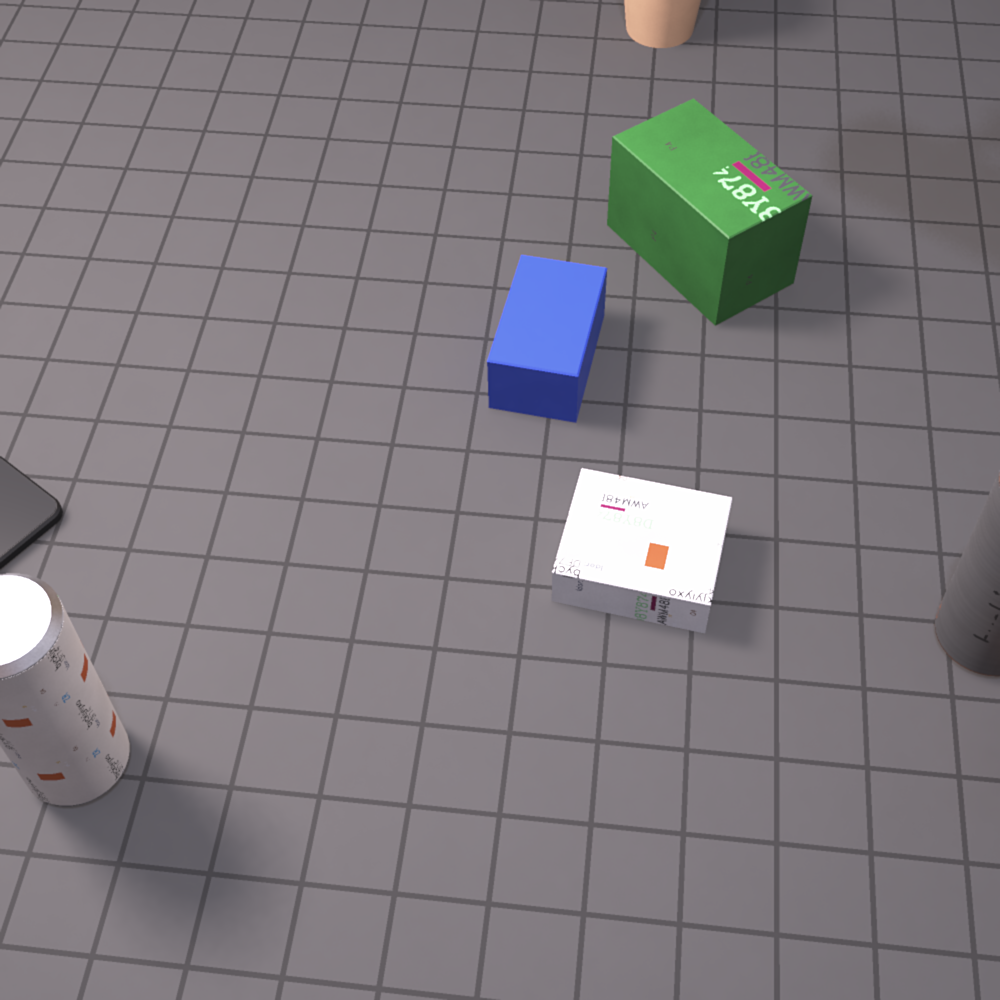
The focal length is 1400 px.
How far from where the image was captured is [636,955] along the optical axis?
641 millimetres

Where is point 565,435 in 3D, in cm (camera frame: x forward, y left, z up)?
(82.3, -3.8, 3.8)

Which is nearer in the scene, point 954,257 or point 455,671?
point 455,671

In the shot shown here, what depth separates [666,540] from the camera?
2.433ft

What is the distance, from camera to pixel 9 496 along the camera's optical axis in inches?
31.20

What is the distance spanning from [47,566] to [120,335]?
6.84 inches

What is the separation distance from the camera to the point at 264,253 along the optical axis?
0.92 m

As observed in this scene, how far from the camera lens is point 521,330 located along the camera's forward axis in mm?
815

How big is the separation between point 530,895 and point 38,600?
0.860 ft

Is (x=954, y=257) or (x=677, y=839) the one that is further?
(x=954, y=257)

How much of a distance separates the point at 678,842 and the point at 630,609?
12.7 cm

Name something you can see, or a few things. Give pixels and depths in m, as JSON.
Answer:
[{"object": "can", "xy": [53, 700], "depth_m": 0.612}, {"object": "block", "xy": [547, 338], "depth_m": 0.811}]

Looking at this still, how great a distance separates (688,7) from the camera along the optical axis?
1.01 metres

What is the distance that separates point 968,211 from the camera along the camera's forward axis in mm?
932

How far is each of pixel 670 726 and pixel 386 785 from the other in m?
0.15

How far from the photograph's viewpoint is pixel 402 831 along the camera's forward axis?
678mm

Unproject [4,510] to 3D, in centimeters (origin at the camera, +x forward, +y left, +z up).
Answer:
(78.7, 27.8, -0.6)

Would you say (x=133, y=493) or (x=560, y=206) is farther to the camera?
(x=560, y=206)
